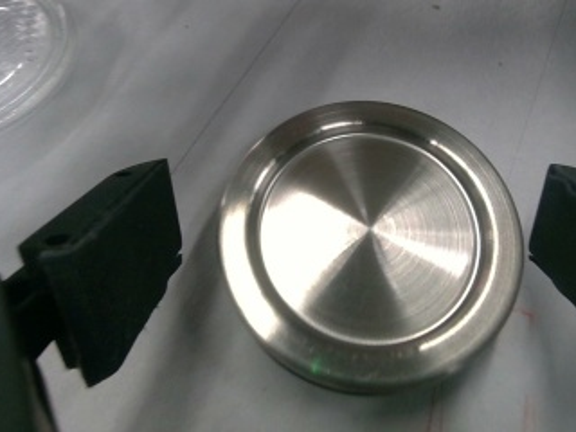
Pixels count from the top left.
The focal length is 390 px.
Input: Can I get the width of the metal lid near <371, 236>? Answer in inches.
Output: Around 2.7 in
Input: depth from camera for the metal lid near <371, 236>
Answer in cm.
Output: Around 9.1 cm
